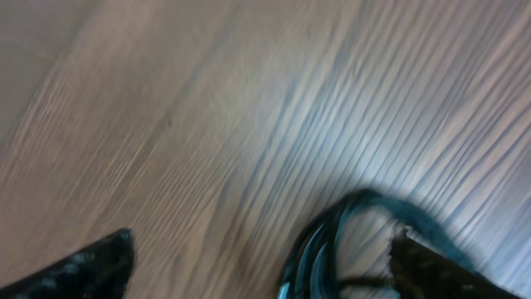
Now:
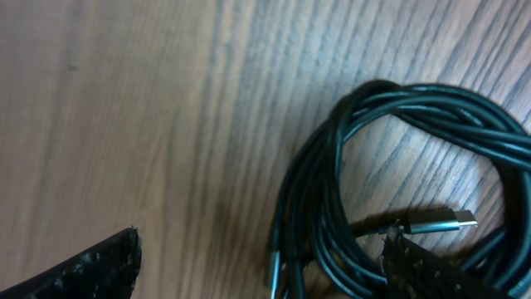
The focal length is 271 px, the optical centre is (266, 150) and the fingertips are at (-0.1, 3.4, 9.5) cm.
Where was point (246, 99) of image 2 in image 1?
[285, 175]
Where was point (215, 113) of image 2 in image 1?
[262, 178]
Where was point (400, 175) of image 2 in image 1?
[376, 252]
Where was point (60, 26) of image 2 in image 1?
[171, 95]
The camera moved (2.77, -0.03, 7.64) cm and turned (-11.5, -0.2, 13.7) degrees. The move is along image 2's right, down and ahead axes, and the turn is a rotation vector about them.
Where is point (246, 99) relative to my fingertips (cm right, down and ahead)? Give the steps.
Same point in image 1: (285, 175)
Lens distortion: small
Corrected for the turn = (285, 175) rotated by (11.5, 0.2, -13.7) degrees = (285, 116)
Disparity in x = 285 - 246 = 39 px
Pixels from centre = 285 - 266 = 19 px
Depth = (focal length * move right - pixels from centre * move ahead) / disparity = (271 * 2.77 - 19 * 7.64) / 39 = (750.67 - 145.16) / 39 = 605.51 / 39 = 15.5 cm
Right of the camera = (x - centre x) * depth / focal length = (246 - 266) * 15.5 / 271 = -1.1 cm
Down from the camera = (y - centre y) * depth / focal length = (99 - 150) * 15.5 / 271 = -2.9 cm
From the fingertips = (right, down, depth) - fingertips = (-1.1, -2.9, 15.5) - (-0.1, 3.4, 9.5) = (-1.0, -6.3, 6.0) cm
Between the fingers? no
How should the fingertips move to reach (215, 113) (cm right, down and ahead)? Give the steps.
Same point in image 1: (262, 178)
Lens distortion: small
Corrected for the turn = (262, 178) rotated by (11.5, 0.2, -13.7) degrees = (263, 124)
Disparity in x = 263 - 215 = 48 px
Pixels from centre = 263 - 266 = -3 px
Depth = (focal length * move right - pixels from centre * move ahead) / disparity = (271 * 2.77 - (-3) * 7.64) / 48 = (750.67 - (-22.92)) / 48 = 773.59 / 48 = 16.1 cm
Right of the camera = (x - centre x) * depth / focal length = (215 - 266) * 16.1 / 271 = -3.0 cm
Down from the camera = (y - centre y) * depth / focal length = (113 - 150) * 16.1 / 271 = -2.2 cm
From the fingertips = (right, down, depth) - fingertips = (-3.0, -2.2, 16.1) - (-0.1, 3.4, 9.5) = (-2.9, -5.6, 6.6) cm
Between the fingers? no
